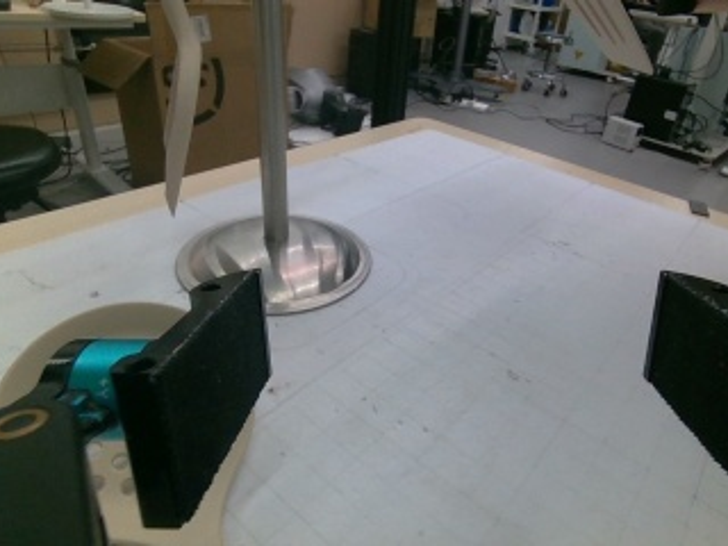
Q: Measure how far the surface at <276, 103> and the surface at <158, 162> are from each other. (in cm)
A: 156.9 cm
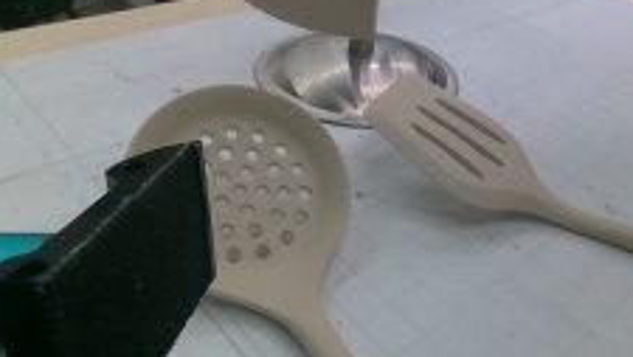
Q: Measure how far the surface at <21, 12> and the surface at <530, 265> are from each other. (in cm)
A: 112.4 cm
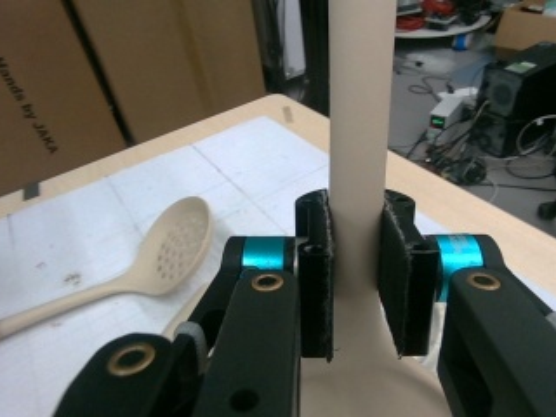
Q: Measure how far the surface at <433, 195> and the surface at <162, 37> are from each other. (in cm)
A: 162.4 cm
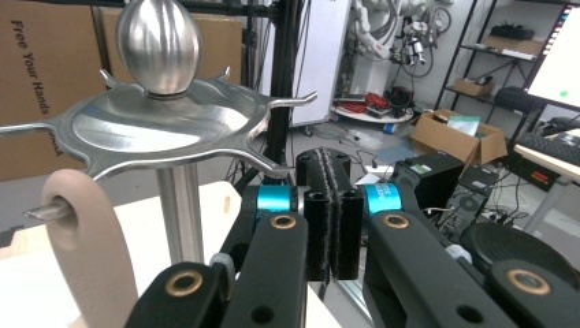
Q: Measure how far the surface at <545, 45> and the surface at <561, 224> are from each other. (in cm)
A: 125.4 cm
